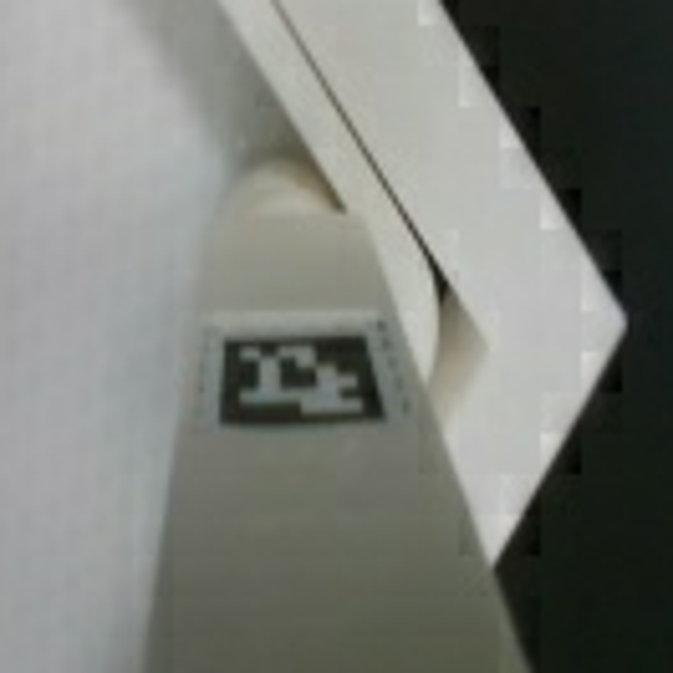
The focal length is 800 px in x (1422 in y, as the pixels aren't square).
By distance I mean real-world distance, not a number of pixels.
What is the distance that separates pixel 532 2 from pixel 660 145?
3.6cm

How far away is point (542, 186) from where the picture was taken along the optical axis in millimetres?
165

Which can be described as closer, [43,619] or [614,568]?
[43,619]

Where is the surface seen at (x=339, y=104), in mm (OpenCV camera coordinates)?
(0, -26, 158)

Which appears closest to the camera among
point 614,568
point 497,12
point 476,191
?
point 476,191

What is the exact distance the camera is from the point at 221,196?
0.589 feet

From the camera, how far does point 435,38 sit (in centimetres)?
15.7

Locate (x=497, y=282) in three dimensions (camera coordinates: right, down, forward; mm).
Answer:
(32, -6, 166)

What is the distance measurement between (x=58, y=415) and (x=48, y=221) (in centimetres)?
2.6

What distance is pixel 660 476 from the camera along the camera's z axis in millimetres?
208

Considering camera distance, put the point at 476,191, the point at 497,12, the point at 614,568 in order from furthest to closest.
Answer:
the point at 614,568
the point at 497,12
the point at 476,191

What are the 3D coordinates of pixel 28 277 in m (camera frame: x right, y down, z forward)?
(-0.070, -0.007, 0.177)

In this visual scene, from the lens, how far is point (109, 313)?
18.1cm

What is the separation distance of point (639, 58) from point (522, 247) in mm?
47

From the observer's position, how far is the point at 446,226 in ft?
0.54

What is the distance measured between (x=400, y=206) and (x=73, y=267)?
0.07m

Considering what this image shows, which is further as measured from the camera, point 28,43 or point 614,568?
point 614,568

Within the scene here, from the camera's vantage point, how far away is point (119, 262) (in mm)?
179

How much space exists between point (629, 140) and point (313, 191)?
0.08 meters

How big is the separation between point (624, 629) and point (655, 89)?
0.253 ft

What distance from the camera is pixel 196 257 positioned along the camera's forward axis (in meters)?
0.18

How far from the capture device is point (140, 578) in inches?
7.54
